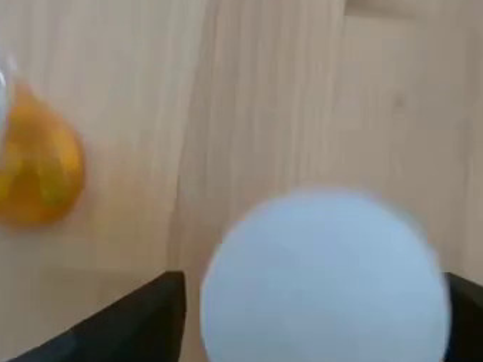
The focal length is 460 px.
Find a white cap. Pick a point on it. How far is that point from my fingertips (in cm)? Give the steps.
Where the fingertips would meet: pixel (310, 302), depth ≈ 10.9 cm
White cap: pixel (326, 314), depth ≈ 7.7 cm
Ahead = object depth - fingertip depth = 7.7 - 10.9 = -3.2 cm
Right of the fingertips ≈ 0.0 cm
Down from the fingertips ≈ -0.3 cm
Straight-line distance = sqrt(ahead^2 + right^2 + down^2) = sqrt((-3.2)^2 + 0.0^2 + (-0.3)^2) = 3.2 cm
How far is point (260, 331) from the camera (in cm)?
7.6
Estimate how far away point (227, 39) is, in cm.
15.3
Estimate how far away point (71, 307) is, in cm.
13.7
